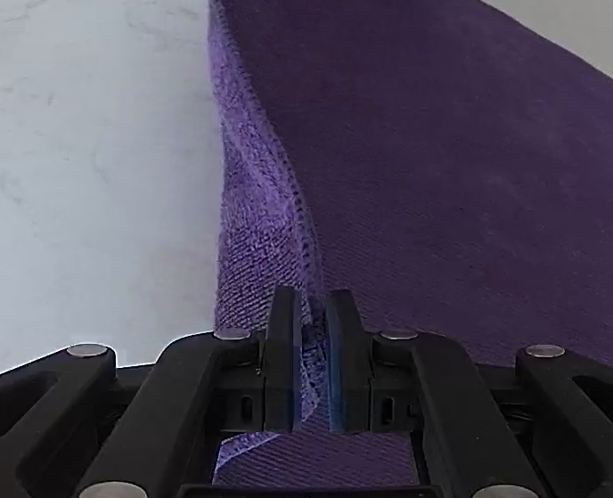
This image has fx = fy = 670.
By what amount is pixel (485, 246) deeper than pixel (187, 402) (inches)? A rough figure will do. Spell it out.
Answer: seven inches
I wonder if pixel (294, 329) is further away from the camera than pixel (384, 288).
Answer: no
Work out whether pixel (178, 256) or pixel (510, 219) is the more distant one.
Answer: pixel (510, 219)
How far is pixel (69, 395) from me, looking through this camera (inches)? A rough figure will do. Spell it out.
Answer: three inches
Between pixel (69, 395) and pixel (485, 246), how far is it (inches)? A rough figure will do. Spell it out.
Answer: eight inches
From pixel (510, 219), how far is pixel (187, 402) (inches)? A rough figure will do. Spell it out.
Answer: nine inches
